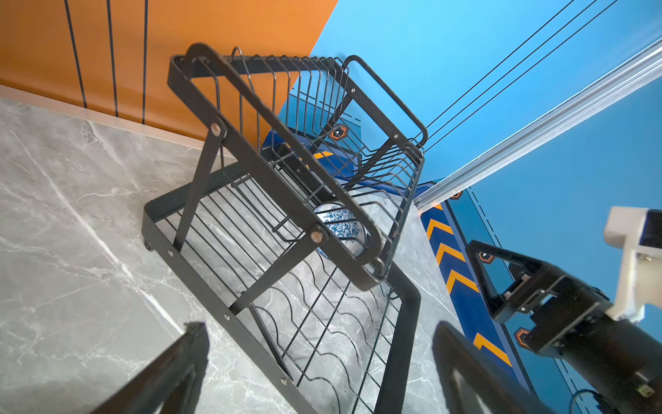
Left of the end effector or right of it, where's the dish rack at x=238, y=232? Tell me briefly.
Answer:
Left, I think.
Please estimate how far the dish rack lies ahead of the gripper tips along its pointing axis. [mm] Tell me briefly.
Answer:
266 millimetres.
